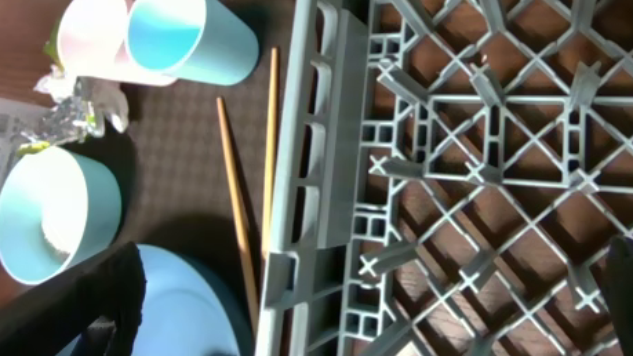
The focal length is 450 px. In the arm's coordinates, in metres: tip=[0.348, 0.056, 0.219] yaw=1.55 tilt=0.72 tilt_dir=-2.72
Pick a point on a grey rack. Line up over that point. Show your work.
Grey rack: at (342, 246)
Going straight down, the gripper lands at: (495, 231)
Gap right in the image ≈ -0.103 m
Gap up in the image ≈ -0.011 m
Image right, in the arm's axes = (cos(yaw), sin(yaw)) = (cos(1.55), sin(1.55)) = (0.021, 1.000)
Image up, in the arm's axes = (-sin(yaw), cos(yaw)) = (-1.000, 0.021)
Move = gap right · image right + gap up · image up = -0.103 · (0.021, 1.000) + (-0.011) · (-1.000, 0.021) = (0.009, -0.103) m
New position = tip + move = (0.348, 0.056) + (0.009, -0.103) = (0.357, -0.047) m
Distance to move = √(0.009² + (-0.103)²) = 0.103 m
Lined up before the move (within 0.02 m)? 0.103 ≥ 0.02, so no
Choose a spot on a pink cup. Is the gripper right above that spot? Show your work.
Pink cup: at (94, 25)
Going straight down, the gripper lands at: (495, 231)
Gap right in the image ≈ -0.311 m
Gap up in the image ≈ 0.165 m
Image right, in the arm's axes = (cos(yaw), sin(yaw)) = (cos(1.55), sin(1.55)) = (0.021, 1.000)
Image up, in the arm's axes = (-sin(yaw), cos(yaw)) = (-1.000, 0.021)
Move = gap right · image right + gap up · image up = -0.311 · (0.021, 1.000) + 0.165 · (-1.000, 0.021) = (-0.172, -0.308) m
New position = tip + move = (0.348, 0.056) + (-0.172, -0.308) = (0.176, -0.252) m
Distance to move = √((-0.172)² + (-0.308)²) = 0.353 m
Lined up (within 0.02 m)? 0.353 ≥ 0.02, so no
